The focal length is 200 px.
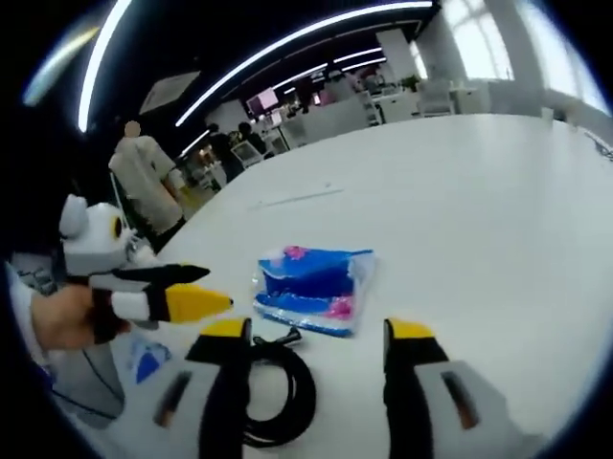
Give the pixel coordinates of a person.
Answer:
[144,182]

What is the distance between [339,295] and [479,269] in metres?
0.154

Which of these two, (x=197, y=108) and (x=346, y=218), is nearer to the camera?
(x=346, y=218)

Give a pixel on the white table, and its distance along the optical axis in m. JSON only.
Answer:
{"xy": [479, 210], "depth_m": 0.208}

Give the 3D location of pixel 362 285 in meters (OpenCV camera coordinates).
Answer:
(0.051, 0.057, 0.207)

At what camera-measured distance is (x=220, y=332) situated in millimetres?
82

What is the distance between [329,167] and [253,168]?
0.691 metres

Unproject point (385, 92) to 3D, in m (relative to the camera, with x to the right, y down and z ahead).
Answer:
(1.616, -3.235, 3.586)

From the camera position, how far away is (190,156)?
461.3 centimetres

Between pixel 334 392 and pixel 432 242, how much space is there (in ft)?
0.629

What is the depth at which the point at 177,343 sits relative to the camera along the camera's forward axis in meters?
0.228

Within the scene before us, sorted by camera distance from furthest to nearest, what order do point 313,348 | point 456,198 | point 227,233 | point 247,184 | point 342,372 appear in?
point 247,184
point 227,233
point 456,198
point 313,348
point 342,372

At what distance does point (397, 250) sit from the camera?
0.743ft

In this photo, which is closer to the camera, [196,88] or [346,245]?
[346,245]

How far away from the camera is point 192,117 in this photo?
13.406 feet

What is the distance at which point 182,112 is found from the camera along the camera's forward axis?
342.4 cm

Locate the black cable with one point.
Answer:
(278, 387)

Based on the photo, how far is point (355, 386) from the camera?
0.126 m

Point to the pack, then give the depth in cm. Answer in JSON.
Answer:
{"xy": [311, 287], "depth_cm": 21.0}

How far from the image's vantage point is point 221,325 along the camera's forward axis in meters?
0.088

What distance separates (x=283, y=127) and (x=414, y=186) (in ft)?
12.000
